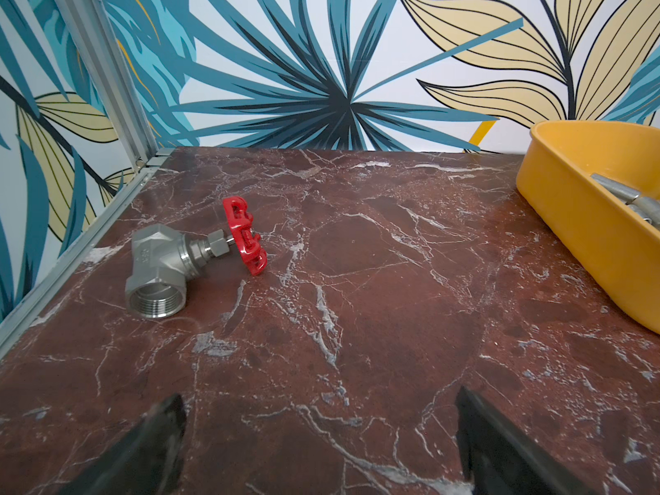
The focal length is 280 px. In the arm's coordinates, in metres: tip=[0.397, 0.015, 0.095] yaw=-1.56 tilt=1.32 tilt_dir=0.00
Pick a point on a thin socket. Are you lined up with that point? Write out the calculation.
Thin socket: pixel (629, 191)
Going straight down, the gripper lands at: (315, 468)
Offset right in the picture ≈ 0.349 m
Offset up in the picture ≈ 0.232 m
Picture right, in the arm's axes = (cos(yaw), sin(yaw)) = (cos(-1.56), sin(-1.56)) = (0.011, -1.000)
Picture up, in the arm's axes = (-sin(yaw), cos(yaw)) = (1.000, 0.011)
Move = offset right × picture right + offset up × picture up = 0.349 × (0.011, -1.000) + 0.232 × (1.000, 0.011) = (0.236, -0.346) m
Goal = tip + move = (0.397, 0.015) + (0.236, -0.346) = (0.633, -0.331) m
Length of the move = √(0.236² + (-0.346)²) = 0.419 m
Lined up (within 0.02 m)? 0.419 ≥ 0.02, so no
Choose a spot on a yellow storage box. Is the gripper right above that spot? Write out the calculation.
Yellow storage box: pixel (615, 243)
Going straight down, the gripper lands at: (315, 468)
Offset right in the picture ≈ 0.233 m
Offset up in the picture ≈ 0.126 m
Picture right, in the arm's axes = (cos(yaw), sin(yaw)) = (cos(-1.56), sin(-1.56)) = (0.011, -1.000)
Picture up, in the arm's axes = (-sin(yaw), cos(yaw)) = (1.000, 0.011)
Move = offset right × picture right + offset up × picture up = 0.233 × (0.011, -1.000) + 0.126 × (1.000, 0.011) = (0.129, -0.232) m
Goal = tip + move = (0.397, 0.015) + (0.129, -0.232) = (0.526, -0.217) m
Length of the move = √(0.129² + (-0.232)²) = 0.265 m
Lined up (within 0.02 m)? 0.265 ≥ 0.02, so no
